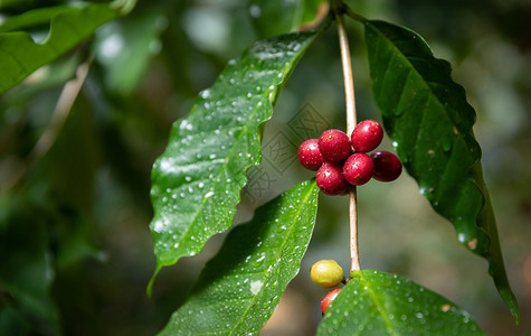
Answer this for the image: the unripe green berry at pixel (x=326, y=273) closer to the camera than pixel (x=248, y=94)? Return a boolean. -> true
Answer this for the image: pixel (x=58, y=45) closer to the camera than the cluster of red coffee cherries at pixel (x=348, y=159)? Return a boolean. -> false
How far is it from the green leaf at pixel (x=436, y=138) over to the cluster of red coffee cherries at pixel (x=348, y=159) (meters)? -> 0.043 meters
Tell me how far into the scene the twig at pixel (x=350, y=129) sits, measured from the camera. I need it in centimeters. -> 31.5 centimeters
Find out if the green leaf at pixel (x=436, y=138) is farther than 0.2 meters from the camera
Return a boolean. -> true
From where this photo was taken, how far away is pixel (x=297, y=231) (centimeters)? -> 29.7 centimeters
